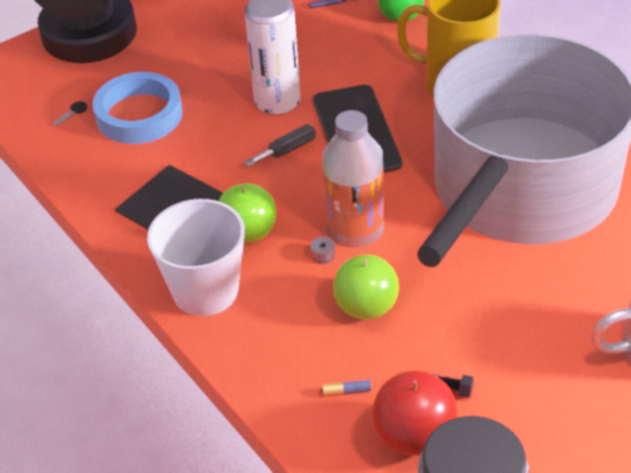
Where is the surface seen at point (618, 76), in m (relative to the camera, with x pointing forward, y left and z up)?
(1.273, -0.309, 0.163)

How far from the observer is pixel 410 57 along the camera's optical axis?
1.436 metres

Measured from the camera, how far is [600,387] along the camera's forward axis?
1.132 meters

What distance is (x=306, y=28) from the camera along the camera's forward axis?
60.36 inches

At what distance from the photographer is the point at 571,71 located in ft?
4.352

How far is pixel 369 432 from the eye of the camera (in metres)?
1.111

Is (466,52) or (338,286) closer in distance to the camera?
(338,286)

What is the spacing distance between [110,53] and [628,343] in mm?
719

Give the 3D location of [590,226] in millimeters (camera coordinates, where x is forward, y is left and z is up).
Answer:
(1265, -278, 10)

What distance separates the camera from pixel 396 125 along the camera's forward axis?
1398mm

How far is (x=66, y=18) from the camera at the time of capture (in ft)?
4.881

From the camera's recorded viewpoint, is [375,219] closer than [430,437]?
No

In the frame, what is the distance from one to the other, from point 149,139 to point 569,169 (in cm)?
47.7

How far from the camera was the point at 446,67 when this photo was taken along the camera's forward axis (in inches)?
50.49

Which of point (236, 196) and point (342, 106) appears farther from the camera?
point (342, 106)

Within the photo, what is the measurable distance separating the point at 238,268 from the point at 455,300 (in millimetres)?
213

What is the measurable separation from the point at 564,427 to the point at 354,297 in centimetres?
22.4

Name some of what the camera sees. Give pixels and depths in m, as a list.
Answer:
- gear [322, 250]: 1.247 m
- can [273, 55]: 1.356 m
